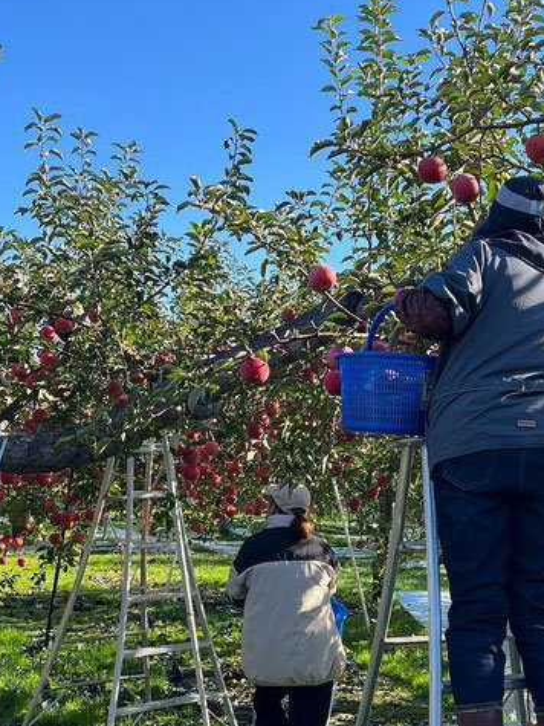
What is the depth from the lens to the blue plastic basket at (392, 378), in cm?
247.9
